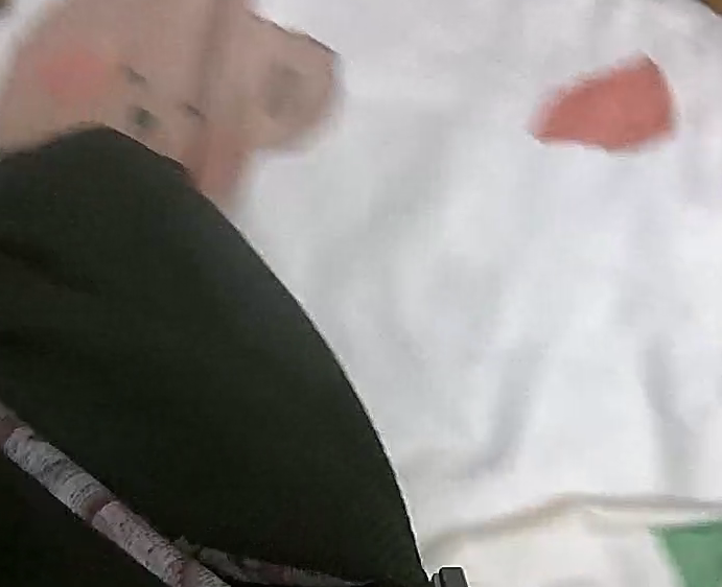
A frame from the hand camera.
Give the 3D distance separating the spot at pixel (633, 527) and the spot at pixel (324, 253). approx. 7.2 in
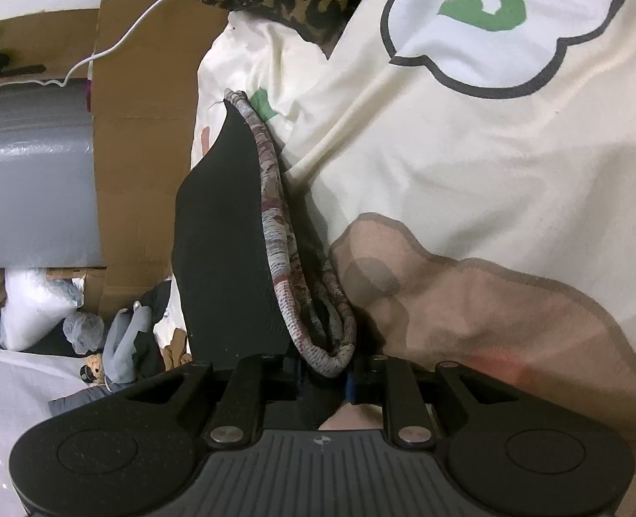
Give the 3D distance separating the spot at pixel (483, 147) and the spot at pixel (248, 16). approx. 11.2 in
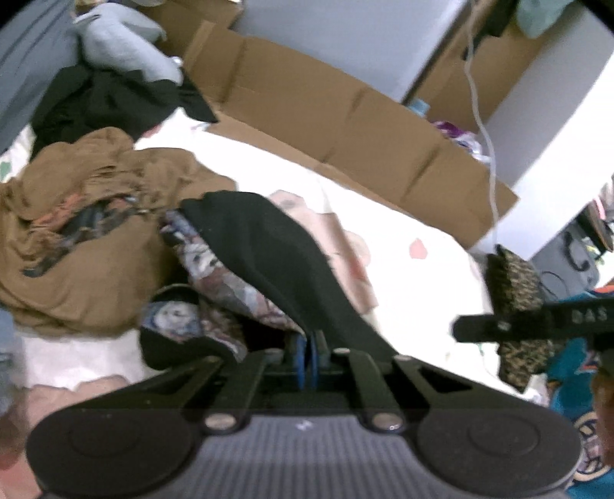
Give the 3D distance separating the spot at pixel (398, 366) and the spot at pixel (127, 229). approx. 11.1 in
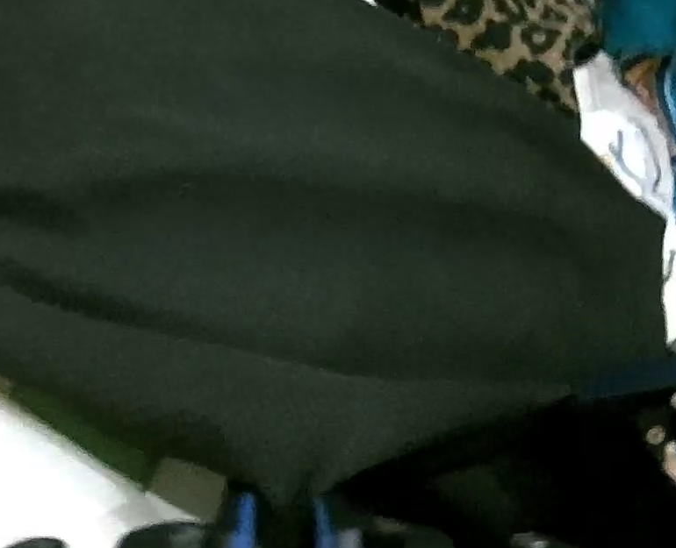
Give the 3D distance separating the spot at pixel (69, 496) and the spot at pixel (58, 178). approx. 3.7 in
